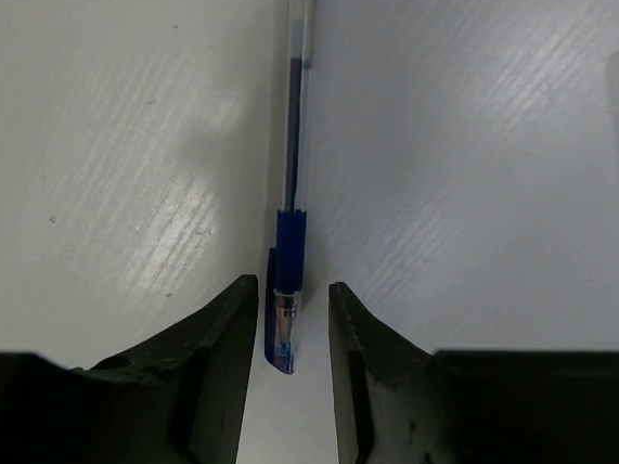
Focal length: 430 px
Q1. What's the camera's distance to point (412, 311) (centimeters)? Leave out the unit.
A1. 16.9

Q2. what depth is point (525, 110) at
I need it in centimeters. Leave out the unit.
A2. 14.8

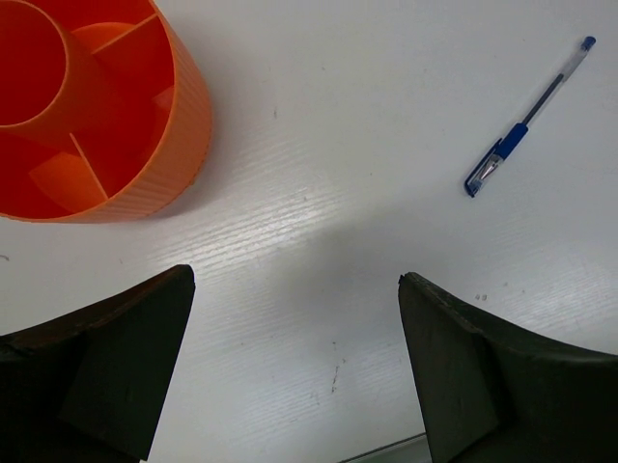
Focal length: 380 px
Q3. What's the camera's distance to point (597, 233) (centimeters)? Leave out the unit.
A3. 28.6

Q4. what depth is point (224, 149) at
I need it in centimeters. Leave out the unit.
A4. 29.3

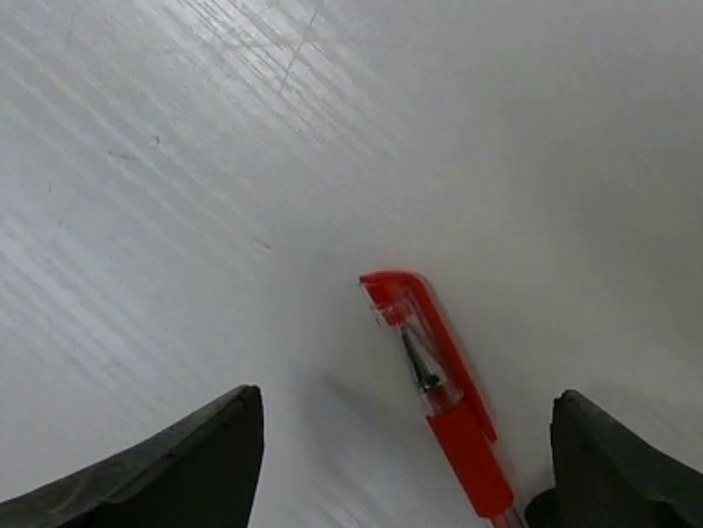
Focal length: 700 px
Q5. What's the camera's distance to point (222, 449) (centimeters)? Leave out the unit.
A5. 12.2

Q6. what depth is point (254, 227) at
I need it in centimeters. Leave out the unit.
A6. 16.2

